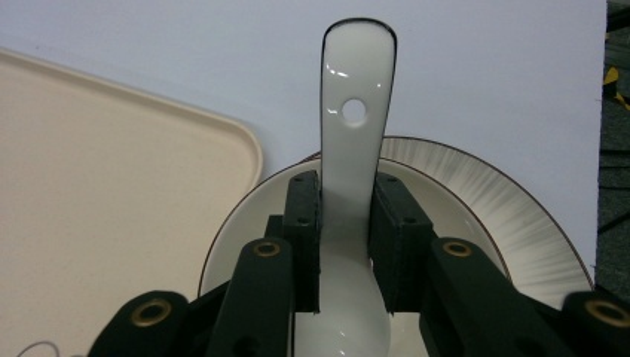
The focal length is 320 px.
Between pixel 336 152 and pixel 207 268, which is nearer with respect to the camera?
pixel 336 152

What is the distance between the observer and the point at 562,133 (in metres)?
0.220

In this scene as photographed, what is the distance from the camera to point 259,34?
0.264 meters

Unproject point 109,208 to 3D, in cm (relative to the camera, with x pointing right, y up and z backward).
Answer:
(-13.2, -2.0, -20.6)

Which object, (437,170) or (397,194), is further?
(437,170)

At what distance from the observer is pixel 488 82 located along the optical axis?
239 mm

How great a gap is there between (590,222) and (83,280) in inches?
12.08

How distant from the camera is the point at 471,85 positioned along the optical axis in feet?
0.780

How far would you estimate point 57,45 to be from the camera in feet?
0.880

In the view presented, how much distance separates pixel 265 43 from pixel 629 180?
3.642 feet

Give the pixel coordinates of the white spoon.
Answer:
(355, 127)

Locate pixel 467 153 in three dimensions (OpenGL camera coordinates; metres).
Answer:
(0.087, 0.014, -0.184)

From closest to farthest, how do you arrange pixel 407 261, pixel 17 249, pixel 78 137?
pixel 407 261 < pixel 17 249 < pixel 78 137

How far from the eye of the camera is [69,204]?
0.685 ft

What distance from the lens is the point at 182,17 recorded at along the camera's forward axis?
0.907ft

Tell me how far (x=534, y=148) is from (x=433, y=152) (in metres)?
0.086

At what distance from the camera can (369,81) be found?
78mm

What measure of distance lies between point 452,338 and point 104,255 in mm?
204
